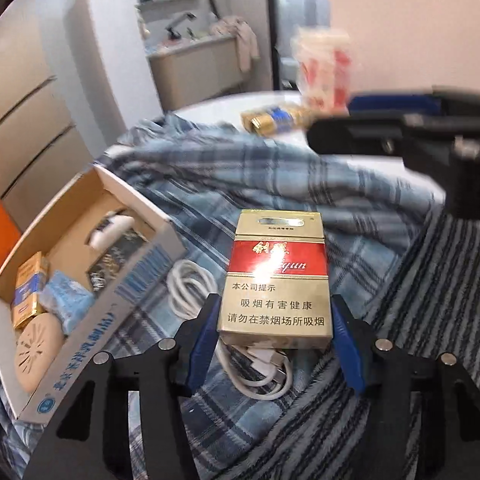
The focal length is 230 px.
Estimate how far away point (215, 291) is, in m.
0.16
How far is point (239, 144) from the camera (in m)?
0.22
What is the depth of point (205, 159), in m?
0.22
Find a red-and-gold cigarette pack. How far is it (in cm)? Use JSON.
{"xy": [276, 278], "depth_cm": 12.2}
